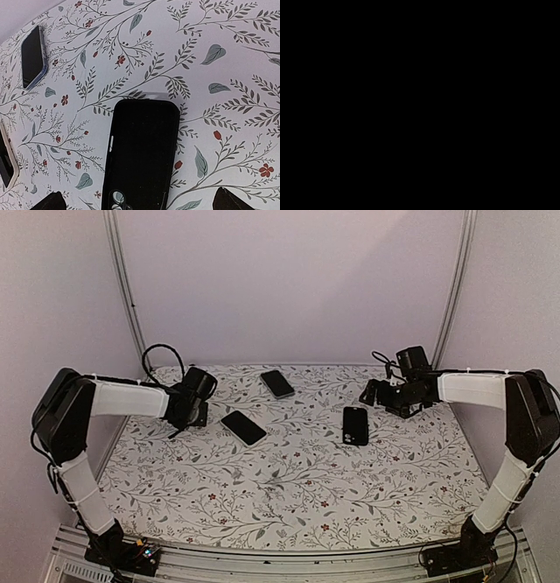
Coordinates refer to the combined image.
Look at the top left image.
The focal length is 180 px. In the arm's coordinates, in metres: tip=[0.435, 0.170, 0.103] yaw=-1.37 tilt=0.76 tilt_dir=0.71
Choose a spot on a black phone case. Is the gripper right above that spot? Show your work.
Black phone case: at (141, 165)
Going straight down, the gripper lands at: (176, 177)
Error right in the picture ≈ -0.038 m
Error up in the picture ≈ 0.013 m
Picture right, in the arm's axes = (cos(yaw), sin(yaw)) = (cos(-1.37), sin(-1.37)) = (0.199, -0.980)
Picture up, in the arm's axes = (-sin(yaw), cos(yaw)) = (0.980, 0.199)
Move = error right × picture right + error up × picture up = -0.038 × (0.199, -0.980) + 0.013 × (0.980, 0.199) = (0.005, 0.040) m
New position = tip + move = (0.435, 0.170) + (0.005, 0.040) = (0.440, 0.210) m
Length of the move = √(0.005² + 0.040²) = 0.040 m
Lined up (within 0.02 m)? 0.040 ≥ 0.02, so no
